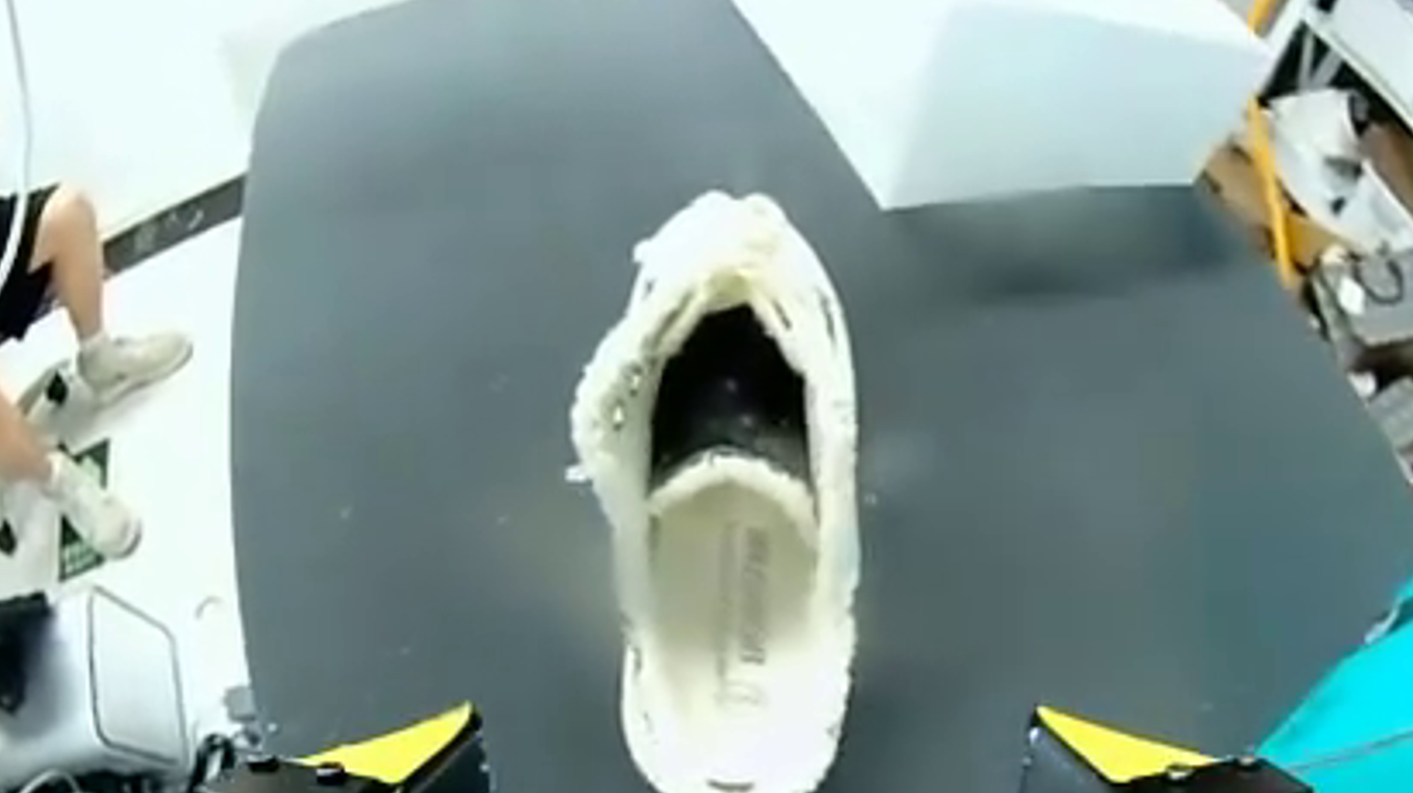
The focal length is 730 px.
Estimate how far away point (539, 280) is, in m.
0.354
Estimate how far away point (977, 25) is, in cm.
29.8
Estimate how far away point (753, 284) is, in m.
0.263
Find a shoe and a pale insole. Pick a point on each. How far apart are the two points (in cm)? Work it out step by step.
Shoe: at (728, 512), depth: about 23.5 cm
Pale insole: at (728, 601), depth: about 24.7 cm
Gap across the image: about 3.2 cm
Depth gap = 24.7 - 23.5 = 1.2 cm
Total distance = sqrt(gap across the image^2 + depth gap^2) = sqrt(3.2^2 + 1.2^2) = 3.4 cm
